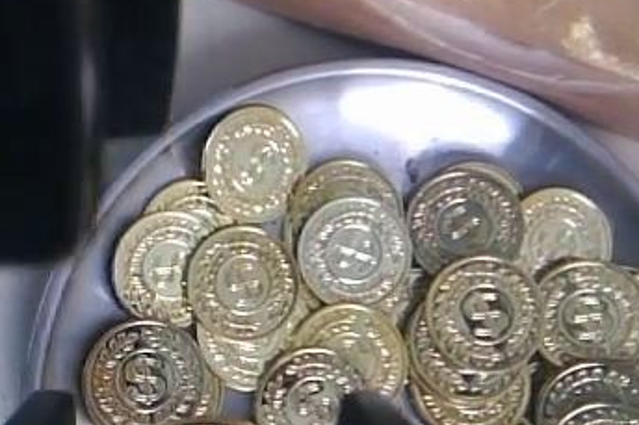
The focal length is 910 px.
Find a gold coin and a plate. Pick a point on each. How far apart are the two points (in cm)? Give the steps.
Gold coin: pixel (253, 153), depth: about 27.4 cm
Plate: pixel (415, 119), depth: about 28.3 cm
Offset across the image: about 5.1 cm
Depth offset = 28.3 - 27.4 = 0.9 cm
Straight-line distance = sqrt(offset across the image^2 + depth offset^2) = sqrt(5.1^2 + 0.9^2) = 5.2 cm
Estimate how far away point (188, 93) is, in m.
0.28
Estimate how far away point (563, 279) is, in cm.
27.6
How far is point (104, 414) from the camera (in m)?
0.26
